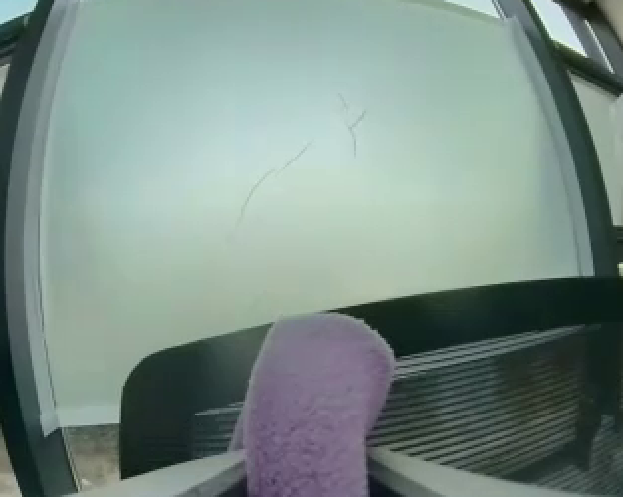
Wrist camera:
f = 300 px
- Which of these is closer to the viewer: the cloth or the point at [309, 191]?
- The cloth
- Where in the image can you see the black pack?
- No black pack in this image
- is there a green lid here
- No
